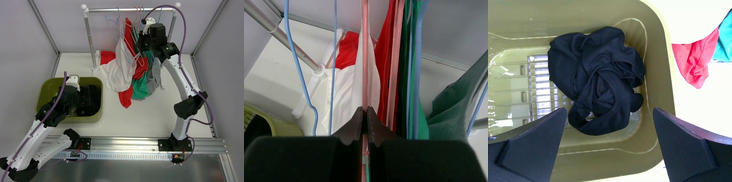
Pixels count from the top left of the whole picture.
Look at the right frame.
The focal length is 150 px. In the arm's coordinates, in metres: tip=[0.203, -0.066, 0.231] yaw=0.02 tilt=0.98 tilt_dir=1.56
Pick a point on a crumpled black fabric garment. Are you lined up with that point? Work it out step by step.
Crumpled black fabric garment: at (596, 79)
Going straight down, the gripper lands at: (607, 108)
Offset right in the picture ≈ -0.021 m
Offset up in the picture ≈ 0.055 m
Picture right, in the arm's axes = (cos(yaw), sin(yaw)) = (cos(0.02), sin(0.02)) = (1.000, 0.020)
Picture up, in the arm's axes = (-sin(yaw), cos(yaw)) = (-0.020, 1.000)
Move = offset right × picture right + offset up × picture up = -0.021 × (1.000, 0.020) + 0.055 × (-0.020, 1.000) = (-0.022, 0.055) m
Goal = tip + move = (0.203, -0.066) + (-0.022, 0.055) = (0.181, -0.011) m
Length of the move = √((-0.022)² + 0.055²) = 0.059 m
Lined up (within 0.02 m)? 0.059 ≥ 0.02, so no
